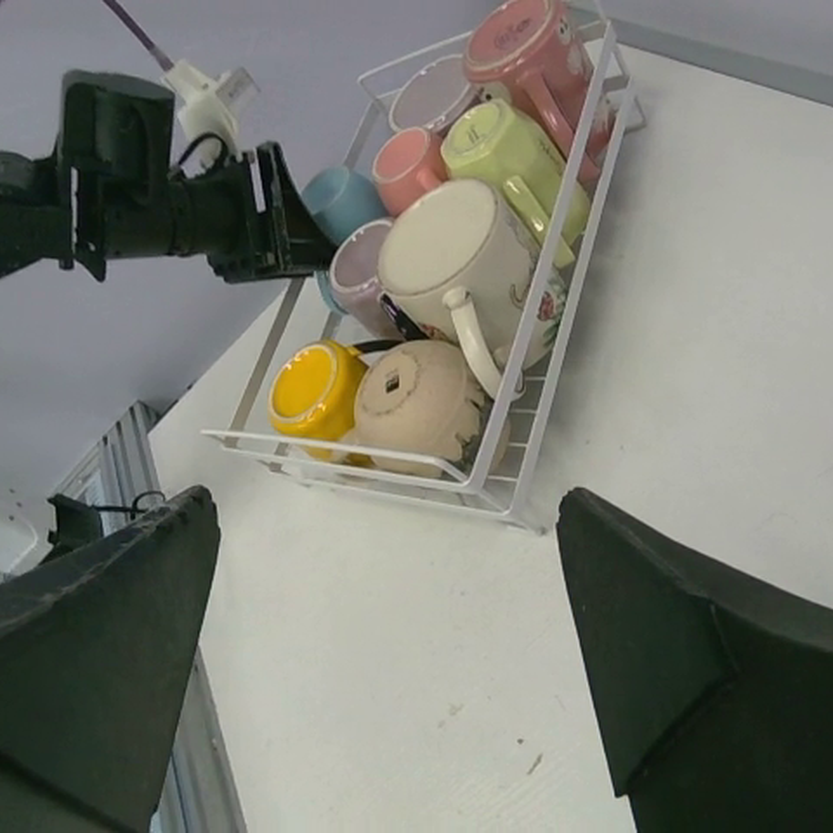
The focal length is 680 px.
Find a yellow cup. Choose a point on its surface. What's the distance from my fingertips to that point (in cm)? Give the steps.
Where the fingertips would meet: at (388, 501), depth ~ 14.9 cm
Yellow cup: at (313, 394), depth ~ 50.5 cm
Ahead = object depth - fingertip depth = 50.5 - 14.9 = 35.6 cm
Right of the fingertips ~ -6.0 cm
Down from the fingertips ~ -3.8 cm
Distance = sqrt(ahead**2 + right**2 + down**2) = sqrt(35.6**2 + (-6.0)**2 + (-3.8)**2) = 36.3 cm
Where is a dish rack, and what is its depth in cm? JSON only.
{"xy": [459, 486], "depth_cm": 42.0}
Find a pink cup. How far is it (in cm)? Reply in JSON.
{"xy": [410, 169], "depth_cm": 53.1}
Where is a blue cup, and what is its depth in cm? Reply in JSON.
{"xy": [341, 198], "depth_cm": 58.1}
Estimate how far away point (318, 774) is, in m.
0.506
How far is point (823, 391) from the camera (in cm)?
41.7
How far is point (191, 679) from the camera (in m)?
0.630
